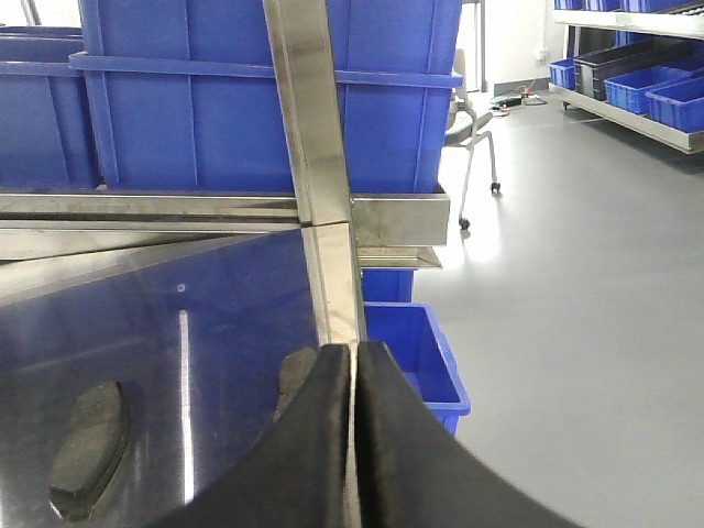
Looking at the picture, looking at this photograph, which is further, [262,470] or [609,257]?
[609,257]

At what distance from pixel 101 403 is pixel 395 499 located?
0.36 metres

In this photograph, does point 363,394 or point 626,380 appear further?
point 626,380

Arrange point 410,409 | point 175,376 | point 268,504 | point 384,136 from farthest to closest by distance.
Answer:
1. point 384,136
2. point 175,376
3. point 410,409
4. point 268,504

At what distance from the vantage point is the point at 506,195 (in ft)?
10.07

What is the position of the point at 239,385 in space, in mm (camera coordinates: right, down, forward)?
(-82, 101, 396)

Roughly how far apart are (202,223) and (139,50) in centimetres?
21.8

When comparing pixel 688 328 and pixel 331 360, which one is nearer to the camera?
pixel 331 360

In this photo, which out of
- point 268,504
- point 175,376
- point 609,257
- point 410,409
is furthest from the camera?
point 609,257

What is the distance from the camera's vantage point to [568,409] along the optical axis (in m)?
1.55

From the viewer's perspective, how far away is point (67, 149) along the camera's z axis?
2.403ft

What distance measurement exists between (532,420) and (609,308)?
683 millimetres

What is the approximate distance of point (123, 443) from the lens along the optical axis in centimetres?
34.5

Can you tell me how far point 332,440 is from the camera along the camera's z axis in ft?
0.26

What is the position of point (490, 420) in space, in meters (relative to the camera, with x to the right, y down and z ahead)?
(0.382, 0.487, 1.532)

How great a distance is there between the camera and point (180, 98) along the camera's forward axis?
0.68 m

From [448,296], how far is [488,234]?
0.62 metres

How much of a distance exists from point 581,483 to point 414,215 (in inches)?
37.47

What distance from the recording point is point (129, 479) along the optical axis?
0.33 meters

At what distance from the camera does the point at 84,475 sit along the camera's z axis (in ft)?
1.03

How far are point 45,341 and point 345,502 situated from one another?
0.32 m

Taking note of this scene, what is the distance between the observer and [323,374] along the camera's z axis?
10.1 centimetres

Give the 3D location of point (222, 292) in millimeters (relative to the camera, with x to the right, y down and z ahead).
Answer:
(-127, 45, 537)
